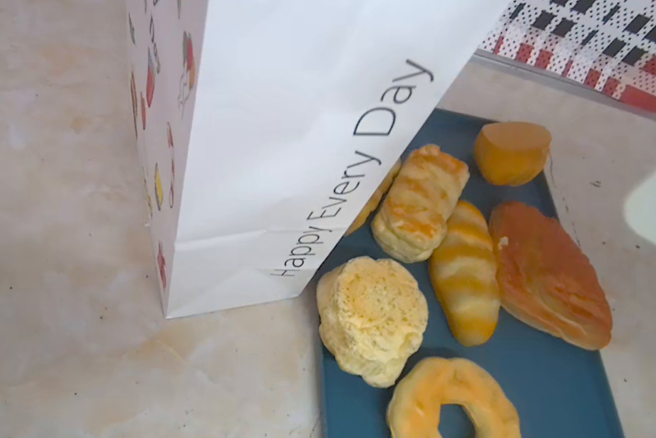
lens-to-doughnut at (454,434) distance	368 mm
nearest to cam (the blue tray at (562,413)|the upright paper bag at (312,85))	The upright paper bag
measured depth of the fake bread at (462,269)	393 mm
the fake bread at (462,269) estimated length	127 mm
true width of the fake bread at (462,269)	55 mm
